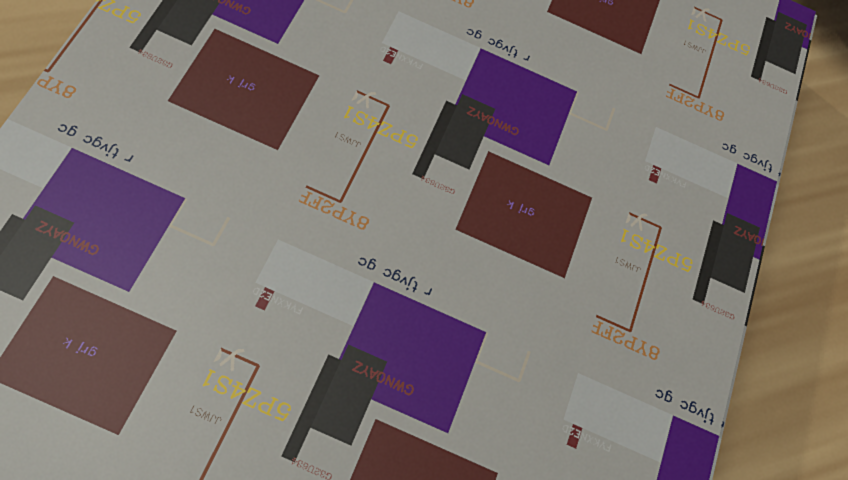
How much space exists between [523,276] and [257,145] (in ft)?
0.20

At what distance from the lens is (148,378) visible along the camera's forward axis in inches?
6.79

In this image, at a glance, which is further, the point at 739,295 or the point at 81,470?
the point at 739,295

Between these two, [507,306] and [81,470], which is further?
[507,306]

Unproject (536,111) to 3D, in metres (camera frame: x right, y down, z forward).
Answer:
(0.026, -0.029, 0.216)

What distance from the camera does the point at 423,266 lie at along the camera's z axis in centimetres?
19.4

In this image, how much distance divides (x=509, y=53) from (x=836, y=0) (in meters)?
0.12

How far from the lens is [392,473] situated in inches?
6.86

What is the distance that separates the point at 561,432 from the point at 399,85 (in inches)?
3.29

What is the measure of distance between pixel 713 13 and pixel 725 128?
0.114 ft

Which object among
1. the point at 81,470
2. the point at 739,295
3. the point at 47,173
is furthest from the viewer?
the point at 739,295

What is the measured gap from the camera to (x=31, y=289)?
17.5cm

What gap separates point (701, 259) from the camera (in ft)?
0.68

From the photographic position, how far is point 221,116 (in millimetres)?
199

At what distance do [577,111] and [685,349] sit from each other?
0.06m

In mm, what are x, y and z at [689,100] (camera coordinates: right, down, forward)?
(64, -34, 227)

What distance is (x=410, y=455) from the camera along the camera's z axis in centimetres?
17.6

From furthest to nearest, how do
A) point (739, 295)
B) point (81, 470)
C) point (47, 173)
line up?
point (739, 295) > point (47, 173) > point (81, 470)

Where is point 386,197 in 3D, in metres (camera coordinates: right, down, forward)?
(-0.008, -0.009, 0.199)

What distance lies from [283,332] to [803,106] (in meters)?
0.17

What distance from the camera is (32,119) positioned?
190 millimetres

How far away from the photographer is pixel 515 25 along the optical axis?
22.6cm
